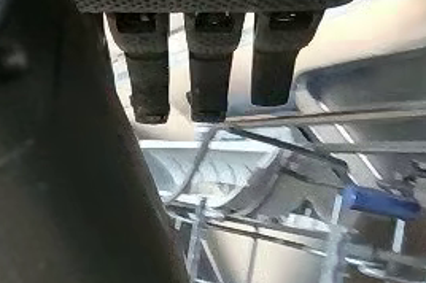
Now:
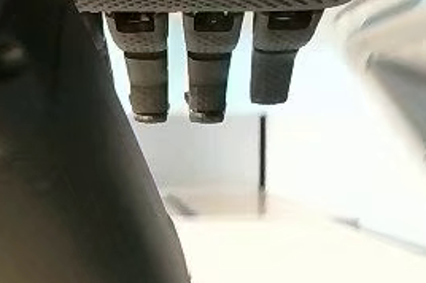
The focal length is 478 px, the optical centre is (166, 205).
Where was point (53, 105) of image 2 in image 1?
on the gripper
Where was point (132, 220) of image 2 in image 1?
on the gripper
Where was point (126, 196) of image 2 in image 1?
on the gripper
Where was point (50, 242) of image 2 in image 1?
on the gripper
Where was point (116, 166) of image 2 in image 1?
on the gripper
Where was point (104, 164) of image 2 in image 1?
on the gripper
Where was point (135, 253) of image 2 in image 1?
on the gripper
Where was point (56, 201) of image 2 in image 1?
on the gripper
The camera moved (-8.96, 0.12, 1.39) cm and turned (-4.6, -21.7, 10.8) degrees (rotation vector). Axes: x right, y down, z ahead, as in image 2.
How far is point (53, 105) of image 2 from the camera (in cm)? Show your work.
Match in image 1: it moves with the camera, so can't triangulate
Estimated depth: about 5.8 cm
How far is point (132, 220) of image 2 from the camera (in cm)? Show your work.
Match in image 1: it moves with the camera, so can't triangulate
Estimated depth: about 7.0 cm
